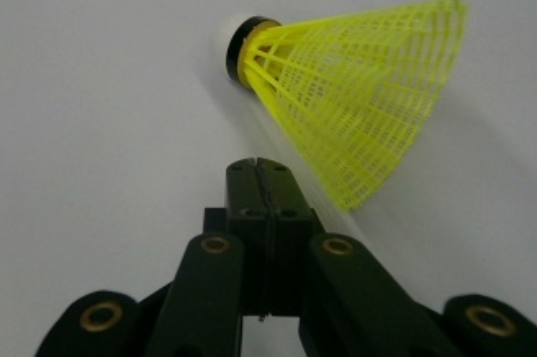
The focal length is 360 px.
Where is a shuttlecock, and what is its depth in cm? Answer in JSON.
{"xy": [346, 74], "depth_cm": 8.9}
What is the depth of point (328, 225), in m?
0.123
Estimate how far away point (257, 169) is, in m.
0.099
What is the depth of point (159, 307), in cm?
6.4
